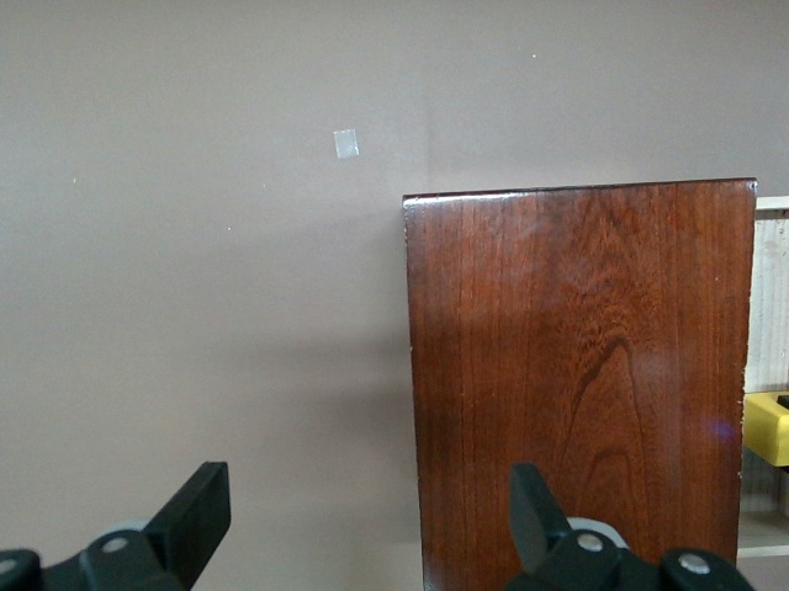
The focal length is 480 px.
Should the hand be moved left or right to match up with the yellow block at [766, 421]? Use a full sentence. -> For alignment with the yellow block at [766, 421], the direction of travel is right.
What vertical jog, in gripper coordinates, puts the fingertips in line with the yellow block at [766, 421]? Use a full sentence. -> The gripper's vertical error to the yellow block at [766, 421], expressed in its own frame, is 7.0cm down.
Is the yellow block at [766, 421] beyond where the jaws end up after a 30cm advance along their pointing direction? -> No.
